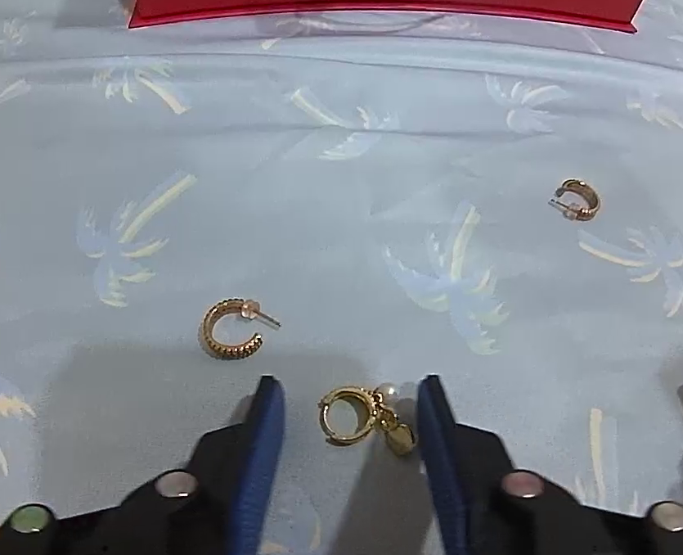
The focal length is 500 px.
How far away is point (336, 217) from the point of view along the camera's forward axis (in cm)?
16.6

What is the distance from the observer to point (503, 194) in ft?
0.58

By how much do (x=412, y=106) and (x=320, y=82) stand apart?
0.137 ft

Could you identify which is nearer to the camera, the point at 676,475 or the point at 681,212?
the point at 676,475

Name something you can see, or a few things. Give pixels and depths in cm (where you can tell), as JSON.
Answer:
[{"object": "light blue cloth", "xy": [22, 187], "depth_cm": 16.7}, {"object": "small hoop", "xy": [577, 198]}, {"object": "ribbed gold hoop", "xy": [227, 331]}]

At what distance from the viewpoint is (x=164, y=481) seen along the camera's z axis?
0.08 meters

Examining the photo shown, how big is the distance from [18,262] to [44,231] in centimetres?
1.5

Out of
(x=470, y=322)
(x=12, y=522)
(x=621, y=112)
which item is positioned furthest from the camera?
(x=621, y=112)

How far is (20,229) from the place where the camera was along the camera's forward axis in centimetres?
15.6

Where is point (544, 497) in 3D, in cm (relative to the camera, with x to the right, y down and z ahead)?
(3.4, 3.7, 7.4)

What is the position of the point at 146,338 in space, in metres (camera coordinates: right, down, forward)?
(-0.056, 0.018, 0.138)

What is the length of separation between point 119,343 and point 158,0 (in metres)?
0.20

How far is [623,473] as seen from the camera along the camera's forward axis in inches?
4.81

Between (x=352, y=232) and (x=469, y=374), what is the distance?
59mm

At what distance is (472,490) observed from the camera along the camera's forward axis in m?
0.08

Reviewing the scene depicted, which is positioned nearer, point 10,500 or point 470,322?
point 10,500

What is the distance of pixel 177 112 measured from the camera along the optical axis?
0.631 feet

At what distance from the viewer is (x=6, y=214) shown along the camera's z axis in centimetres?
15.9
